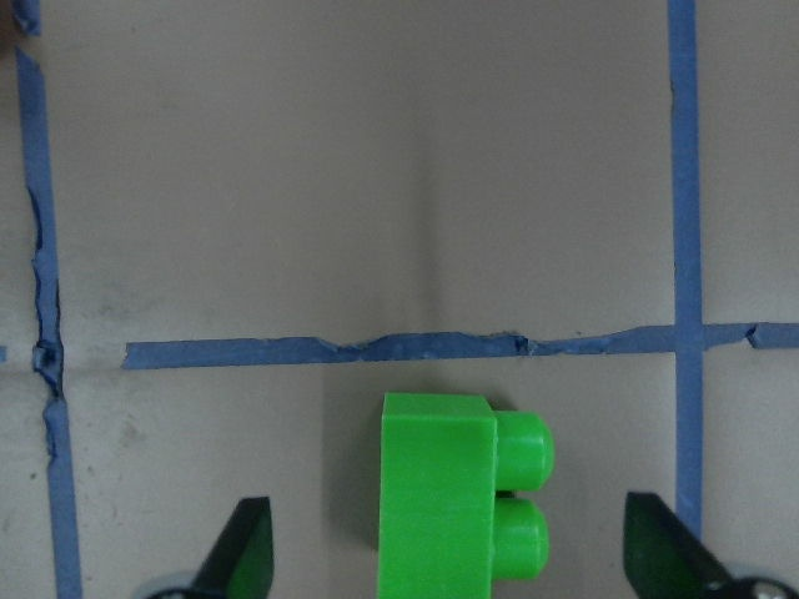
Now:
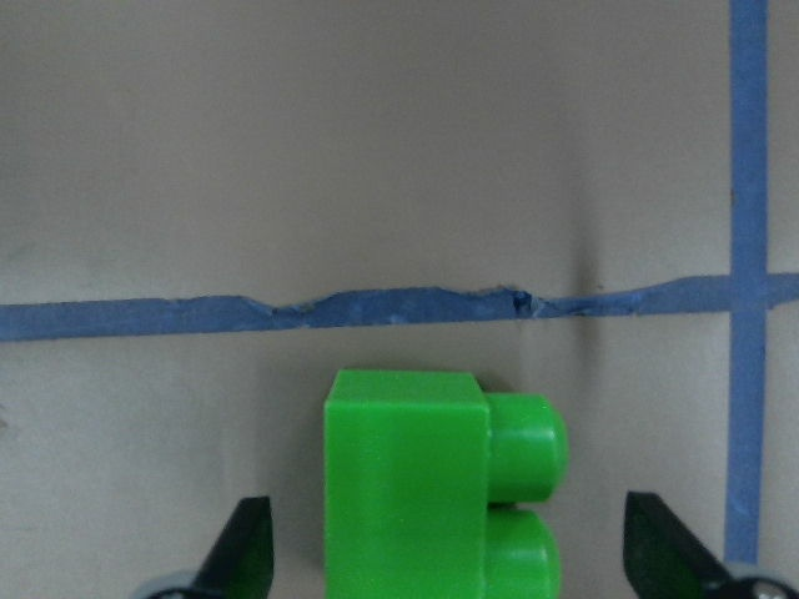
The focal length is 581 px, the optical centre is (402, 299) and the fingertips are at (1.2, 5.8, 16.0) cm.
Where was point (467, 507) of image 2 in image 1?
[481, 493]
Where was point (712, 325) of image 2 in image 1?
[662, 362]
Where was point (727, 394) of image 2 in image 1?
[674, 414]
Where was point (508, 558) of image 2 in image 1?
[510, 532]
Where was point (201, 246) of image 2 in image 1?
[286, 300]
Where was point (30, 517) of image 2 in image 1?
[150, 503]
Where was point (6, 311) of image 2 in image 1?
[140, 347]
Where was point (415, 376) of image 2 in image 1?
[442, 397]
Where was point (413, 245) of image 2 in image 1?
[441, 300]
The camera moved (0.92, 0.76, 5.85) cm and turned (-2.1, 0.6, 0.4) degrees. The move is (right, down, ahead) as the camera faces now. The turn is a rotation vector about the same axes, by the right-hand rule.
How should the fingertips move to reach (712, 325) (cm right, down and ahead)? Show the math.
Same point in image 1: (662, 362)
Lens distortion: small
Without the rotation = (662, 362) rotated by (2.1, -0.6, -0.4) degrees = (654, 339)
Shift in x = 654 − 712 = -58 px
Pixels from centre = 654 − 402 = 252 px
Depth = (focal length × move right − pixels from centre × move ahead) / shift = (581 × 0.92 − 252 × 5.85) / (-58) = (534.52 − 1474.2) / (-58) = -939.68 / (-58) = 16.2 cm
Right of the camera = (x − centre x) × depth / focal length = (712 − 402) × 16.2 / 581 = 8.6 cm
Down from the camera = (y − centre y) × depth / focal length = (325 − 299) × 16.2 / 581 = 0.7 cm
Offset = (right, down, depth) − fingertips = (8.6, 0.7, 16.2) − (1.2, 5.8, 16.0) = (7.4, -5.1, 0.2) cm
Would closing now pinch that exact spot? no
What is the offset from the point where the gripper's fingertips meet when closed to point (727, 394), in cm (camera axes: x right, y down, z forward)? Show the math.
Same point in image 1: (674, 414)
Lens distortion: small
Without the rotation = (674, 414) rotated by (2.1, -0.6, -0.4) degrees = (666, 390)
Shift in x = 666 − 727 = -61 px
Pixels from centre = 666 − 402 = 264 px
Depth = (focal length × move right − pixels from centre × move ahead) / shift = (581 × 0.92 − 264 × 5.85) / (-61) = (534.52 − 1544.4) / (-61) = -1009.88 / (-61) = 16.6 cm
Right of the camera = (x − centre x) × depth / focal length = (727 − 402) × 16.6 / 581 = 9.3 cm
Down from the camera = (y − centre y) × depth / focal length = (394 − 299) × 16.6 / 581 = 2.7 cm
Offset = (right, down, depth) − fingertips = (9.3, 2.7, 16.6) − (1.2, 5.8, 16.0) = (8.1, -3.1, 0.6) cm
Would closing now pinch that exact spot? no
